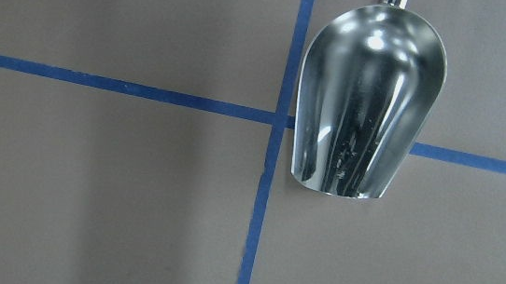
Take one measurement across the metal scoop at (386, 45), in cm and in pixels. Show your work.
Actual span ≈ 8.6 cm
Opposite edges: (333, 19), (445, 75)
Apparent span = √((445 − 333)² + (75 − 19)²) = 125 px
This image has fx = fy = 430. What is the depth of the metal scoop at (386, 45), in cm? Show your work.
Depth = focal length × actual span / apparent span = 430 × 8.6 / 125 = 29.6 cm
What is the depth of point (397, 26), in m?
0.296
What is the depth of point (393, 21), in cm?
29.6
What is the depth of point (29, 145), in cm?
35.6
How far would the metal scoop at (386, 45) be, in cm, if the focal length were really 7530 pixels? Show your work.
Depth = focal length × actual span / apparent span = 7530 × 8.6 / 125 = 518.1 cm
